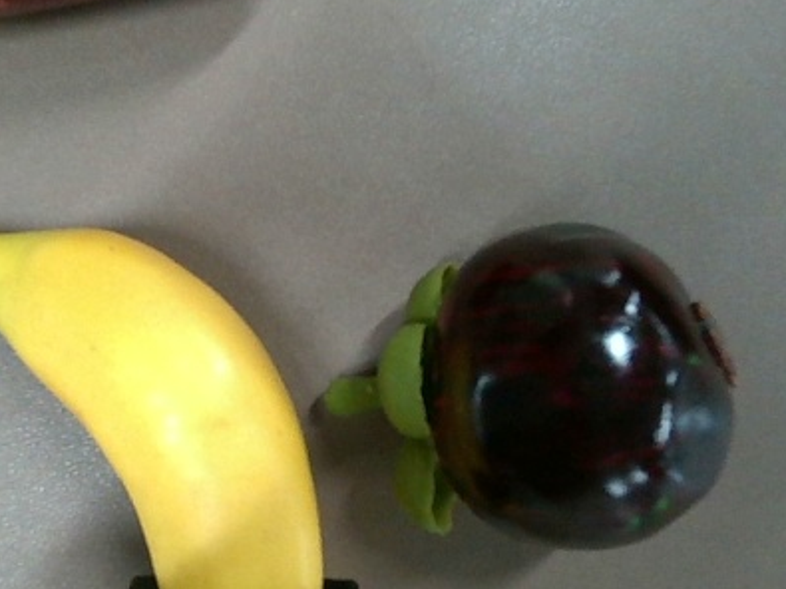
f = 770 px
Input: From the camera's view, a person staring at the banana hears 'look at the dark round fruit located at (x=578, y=389)'. Which way do they turn, left or right?
Output: right
Input: Is a leftward move in the image the correct choice for getting from the dark round fruit located at (x=578, y=389) to the banana?
Output: yes
